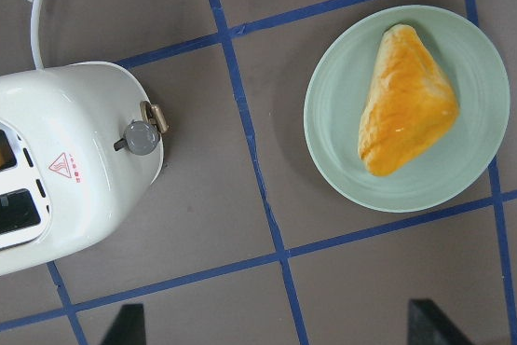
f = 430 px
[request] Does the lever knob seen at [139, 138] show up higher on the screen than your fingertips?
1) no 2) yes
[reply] 2) yes
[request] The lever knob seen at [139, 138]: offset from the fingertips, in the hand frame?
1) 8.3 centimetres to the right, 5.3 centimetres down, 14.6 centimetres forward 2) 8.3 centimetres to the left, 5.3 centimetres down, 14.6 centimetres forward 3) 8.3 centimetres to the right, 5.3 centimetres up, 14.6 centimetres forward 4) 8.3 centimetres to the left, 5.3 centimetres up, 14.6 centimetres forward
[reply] 4) 8.3 centimetres to the left, 5.3 centimetres up, 14.6 centimetres forward
